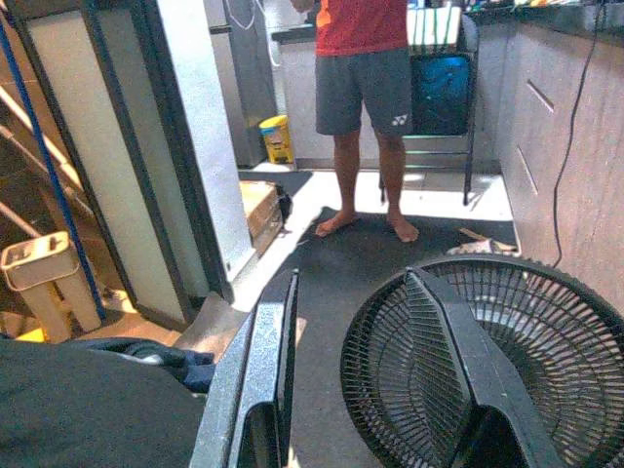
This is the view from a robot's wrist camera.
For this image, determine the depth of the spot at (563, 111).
~34.9 inches
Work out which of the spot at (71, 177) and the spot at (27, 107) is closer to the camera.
the spot at (27, 107)
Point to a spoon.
I can't see the spoon here.
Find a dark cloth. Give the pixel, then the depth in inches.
(88, 409), 7.9 inches
